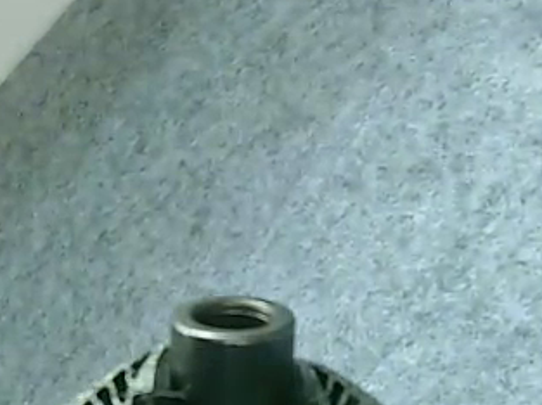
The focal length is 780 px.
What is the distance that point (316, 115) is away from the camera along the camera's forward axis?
0.295 meters

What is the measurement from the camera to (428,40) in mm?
283

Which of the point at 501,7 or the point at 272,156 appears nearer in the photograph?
the point at 501,7

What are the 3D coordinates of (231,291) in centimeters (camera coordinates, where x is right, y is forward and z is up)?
(-1.4, 27.1, -3.1)

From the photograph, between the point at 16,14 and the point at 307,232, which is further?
the point at 16,14

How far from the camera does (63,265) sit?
0.329 meters

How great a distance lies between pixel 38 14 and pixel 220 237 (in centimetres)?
22.1

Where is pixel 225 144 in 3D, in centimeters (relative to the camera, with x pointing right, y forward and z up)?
(-1.8, 31.3, 2.3)

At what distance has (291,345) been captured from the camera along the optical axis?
0.380ft

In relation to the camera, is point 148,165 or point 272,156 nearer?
point 272,156

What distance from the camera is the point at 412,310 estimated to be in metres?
0.229

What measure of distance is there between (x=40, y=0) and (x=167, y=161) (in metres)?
0.166

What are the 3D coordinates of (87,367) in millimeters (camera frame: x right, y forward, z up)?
(-68, 290, -62)

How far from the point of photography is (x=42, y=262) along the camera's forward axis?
1.107 ft

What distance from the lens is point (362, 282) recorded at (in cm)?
24.4

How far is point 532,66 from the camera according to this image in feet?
0.829

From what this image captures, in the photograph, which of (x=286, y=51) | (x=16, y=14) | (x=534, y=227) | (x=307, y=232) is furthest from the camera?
(x=16, y=14)

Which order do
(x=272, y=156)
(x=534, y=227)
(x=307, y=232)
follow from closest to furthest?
1. (x=534, y=227)
2. (x=307, y=232)
3. (x=272, y=156)

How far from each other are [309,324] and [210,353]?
0.139m

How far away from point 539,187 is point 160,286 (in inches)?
5.50

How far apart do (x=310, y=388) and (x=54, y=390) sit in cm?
20.1

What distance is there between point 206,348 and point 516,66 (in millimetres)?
183

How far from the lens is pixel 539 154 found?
0.234m
